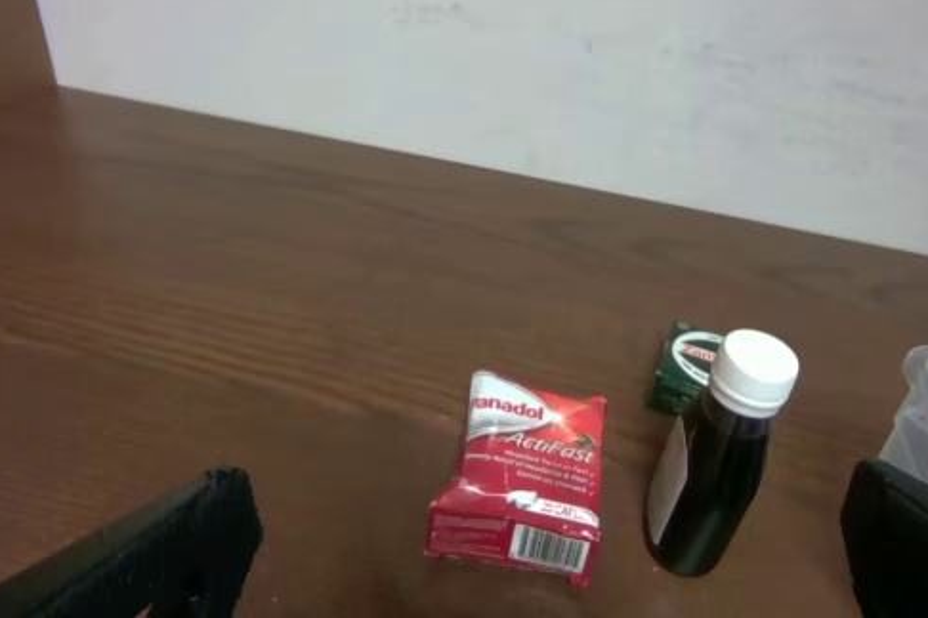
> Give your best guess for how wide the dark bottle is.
1.5 inches
